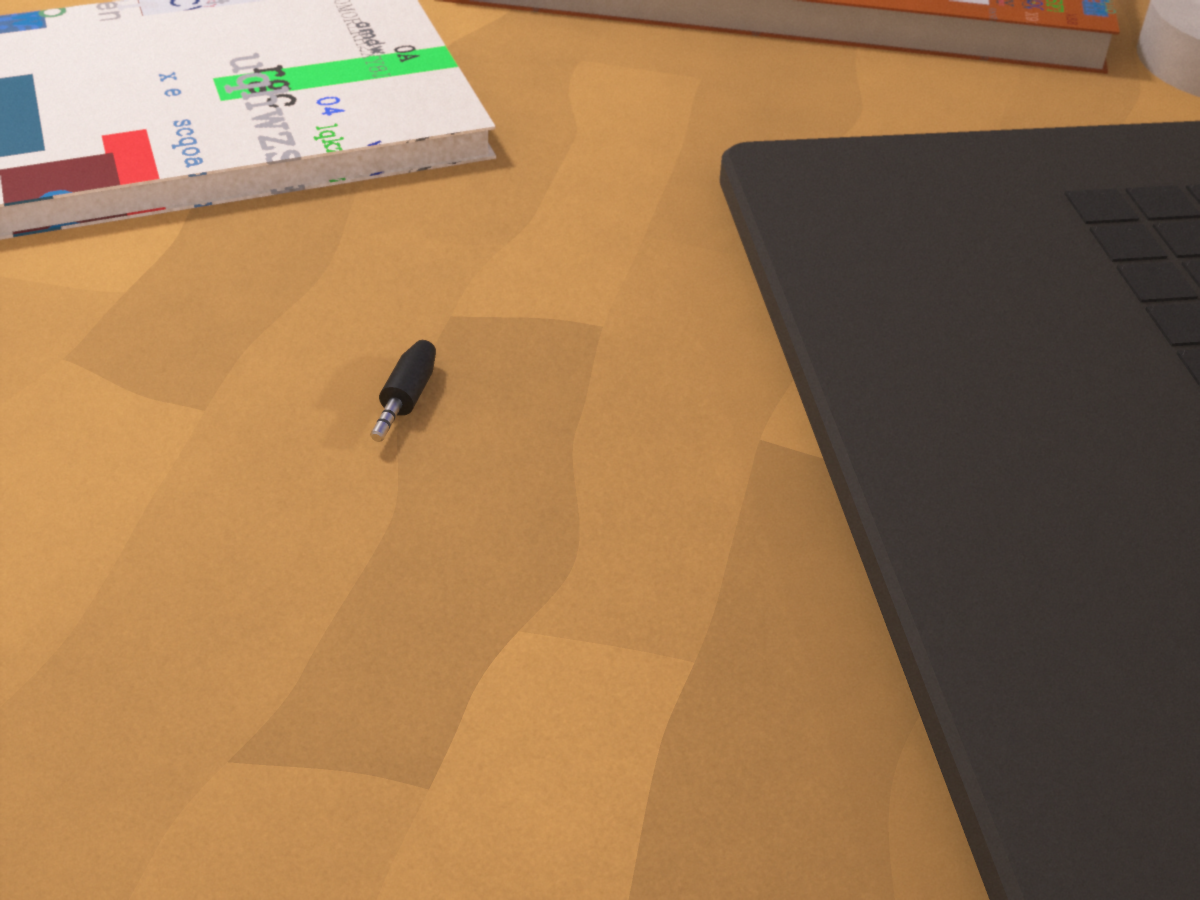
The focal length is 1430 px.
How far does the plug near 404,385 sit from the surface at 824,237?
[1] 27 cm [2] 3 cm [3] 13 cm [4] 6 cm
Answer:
[3] 13 cm
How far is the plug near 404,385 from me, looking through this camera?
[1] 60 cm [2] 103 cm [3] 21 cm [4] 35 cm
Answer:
[4] 35 cm
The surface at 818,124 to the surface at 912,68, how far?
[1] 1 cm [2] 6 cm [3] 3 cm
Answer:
[2] 6 cm
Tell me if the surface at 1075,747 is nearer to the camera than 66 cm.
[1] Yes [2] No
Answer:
[1] Yes
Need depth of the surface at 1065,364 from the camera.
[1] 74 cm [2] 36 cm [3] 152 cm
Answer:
[2] 36 cm
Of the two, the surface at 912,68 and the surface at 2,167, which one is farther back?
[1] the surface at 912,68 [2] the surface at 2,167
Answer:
[1] the surface at 912,68
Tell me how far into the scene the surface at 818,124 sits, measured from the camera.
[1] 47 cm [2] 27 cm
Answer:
[1] 47 cm
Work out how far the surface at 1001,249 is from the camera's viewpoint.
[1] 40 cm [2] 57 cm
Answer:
[1] 40 cm
